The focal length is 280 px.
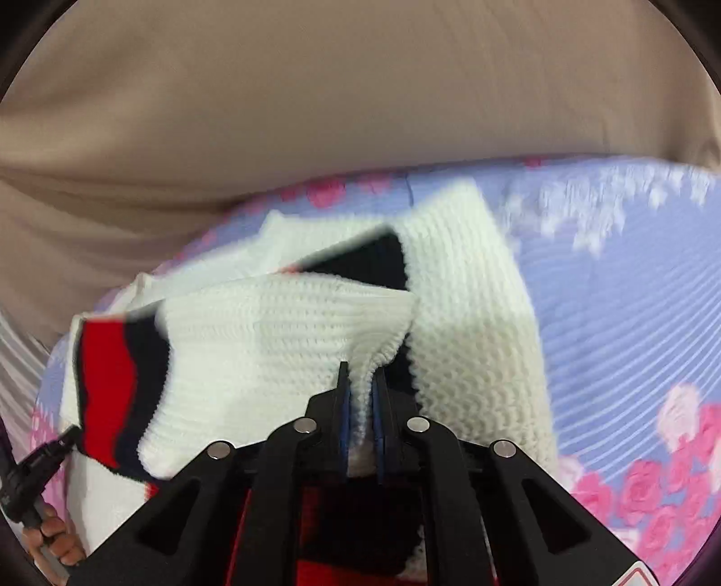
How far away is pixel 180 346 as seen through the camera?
0.544 feet

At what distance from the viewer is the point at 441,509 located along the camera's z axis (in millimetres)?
45

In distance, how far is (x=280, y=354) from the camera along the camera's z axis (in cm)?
14.6

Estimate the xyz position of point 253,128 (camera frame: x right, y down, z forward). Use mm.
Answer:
(-92, -149, 191)

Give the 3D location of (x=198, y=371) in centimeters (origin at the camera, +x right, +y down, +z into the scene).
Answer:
(-10.9, 4.5, 15.9)

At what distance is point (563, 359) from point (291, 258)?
7.38 inches

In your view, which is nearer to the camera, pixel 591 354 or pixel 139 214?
pixel 591 354

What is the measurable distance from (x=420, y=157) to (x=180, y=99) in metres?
0.224

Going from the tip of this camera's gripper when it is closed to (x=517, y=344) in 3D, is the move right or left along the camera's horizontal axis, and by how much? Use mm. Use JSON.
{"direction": "right", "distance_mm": 67}

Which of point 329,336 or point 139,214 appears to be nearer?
point 329,336

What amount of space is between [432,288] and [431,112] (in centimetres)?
15.7

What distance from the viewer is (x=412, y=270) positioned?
150 mm

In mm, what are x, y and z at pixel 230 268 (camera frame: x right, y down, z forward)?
(-101, -26, 198)

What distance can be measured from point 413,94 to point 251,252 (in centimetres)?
18.0

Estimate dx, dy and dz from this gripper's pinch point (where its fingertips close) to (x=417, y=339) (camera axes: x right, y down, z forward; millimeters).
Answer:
(26, -19, 2)

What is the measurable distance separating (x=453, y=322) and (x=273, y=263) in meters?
0.126

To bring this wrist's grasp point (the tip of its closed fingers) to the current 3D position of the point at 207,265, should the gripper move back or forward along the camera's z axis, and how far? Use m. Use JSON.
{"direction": "forward", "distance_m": 0.079}

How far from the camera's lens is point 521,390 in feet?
0.322

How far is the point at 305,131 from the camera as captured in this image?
0.201 meters

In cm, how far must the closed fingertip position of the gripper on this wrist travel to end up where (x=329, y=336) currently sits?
2.8

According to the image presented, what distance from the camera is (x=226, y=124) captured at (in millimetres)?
183

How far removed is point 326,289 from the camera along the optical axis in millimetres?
143

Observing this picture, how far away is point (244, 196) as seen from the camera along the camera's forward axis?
272 mm

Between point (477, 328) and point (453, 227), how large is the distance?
6.2 cm

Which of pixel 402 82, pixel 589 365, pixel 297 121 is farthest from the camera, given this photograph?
pixel 297 121

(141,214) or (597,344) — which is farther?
(141,214)

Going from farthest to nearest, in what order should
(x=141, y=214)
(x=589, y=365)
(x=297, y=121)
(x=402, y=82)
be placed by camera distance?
(x=141, y=214), (x=297, y=121), (x=402, y=82), (x=589, y=365)
